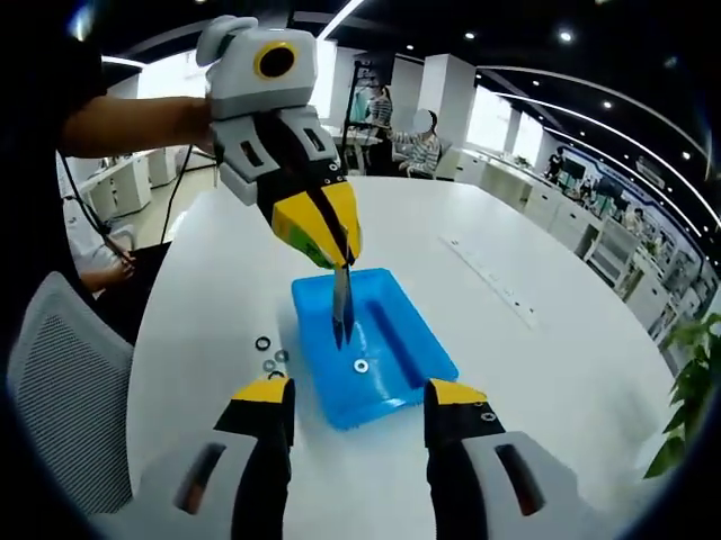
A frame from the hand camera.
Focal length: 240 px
The table at column 541, row 371 is less than 50 cm from camera, true? -> Yep
Of the surface at column 287, row 375 and the surface at column 490, row 114, is the latter farther from the camera? -> Yep
How far away from the viewer does the surface at column 340, row 450 sit? -> 17.0 cm
distance from camera to the surface at column 518, row 248? -> 54.9 cm
So how far away from us is the surface at column 362, row 383 in this picture? -> 22.8 cm
am i right that the surface at column 429, row 266 is further from camera than the surface at column 189, row 386 -> Yep
For the log: distance between the table at column 541, row 371 and the surface at column 362, row 383? -> 25.7 cm
